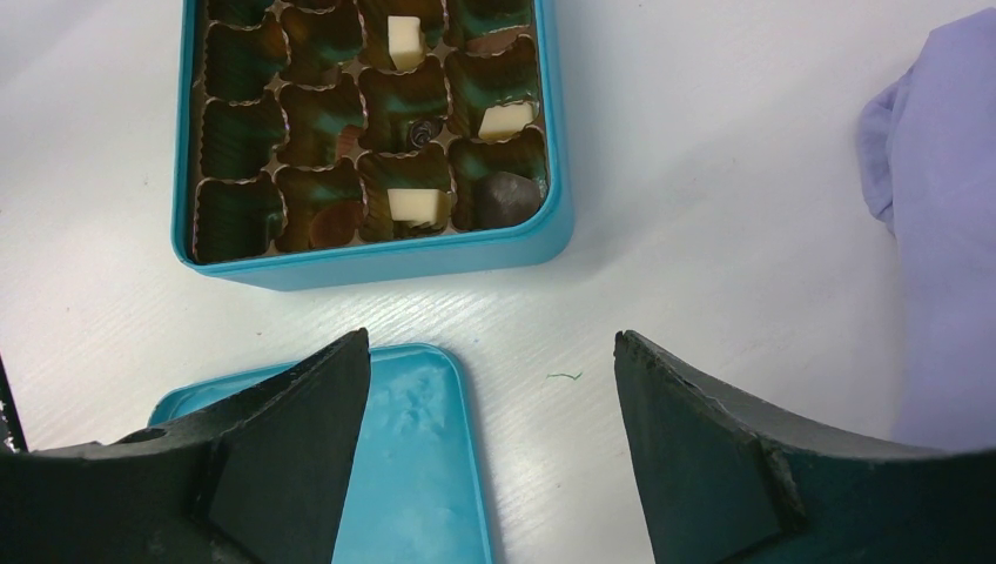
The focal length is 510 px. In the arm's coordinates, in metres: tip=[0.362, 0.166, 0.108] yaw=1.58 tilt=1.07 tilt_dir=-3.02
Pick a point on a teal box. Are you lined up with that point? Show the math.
Teal box: pixel (458, 249)
Going straight down, the gripper lands at: (535, 353)
Offset right in the image ≈ -0.026 m
Offset up in the image ≈ 0.042 m
Image right, in the arm's axes = (cos(yaw), sin(yaw)) = (cos(1.58), sin(1.58)) = (-0.009, 1.000)
Image up, in the arm's axes = (-sin(yaw), cos(yaw)) = (-1.000, -0.009)
Move = offset right * image right + offset up * image up = -0.026 * (-0.009, 1.000) + 0.042 * (-1.000, -0.009) = (-0.042, -0.026) m
New position = tip + move = (0.362, 0.166) + (-0.042, -0.026) = (0.320, 0.140) m
Length of the move = sqrt((-0.042)^2 + (-0.026)^2) = 0.049 m
Lined up (within 0.02 m)? 0.049 >= 0.02, so no
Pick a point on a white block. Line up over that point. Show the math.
White block: pixel (405, 38)
Going straight down, the gripper lands at: (535, 353)
Offset right in the image ≈ -0.057 m
Offset up in the image ≈ 0.154 m
Image right, in the arm's axes = (cos(yaw), sin(yaw)) = (cos(1.58), sin(1.58)) = (-0.009, 1.000)
Image up, in the arm's axes = (-sin(yaw), cos(yaw)) = (-1.000, -0.009)
Move = offset right * image right + offset up * image up = -0.057 * (-0.009, 1.000) + 0.154 * (-1.000, -0.009) = (-0.153, -0.058) m
New position = tip + move = (0.362, 0.166) + (-0.153, -0.058) = (0.209, 0.108) m
Length of the move = sqrt((-0.153)^2 + (-0.058)^2) = 0.164 m
Already lined up (within 0.02 m)? 0.164 >= 0.02, so no
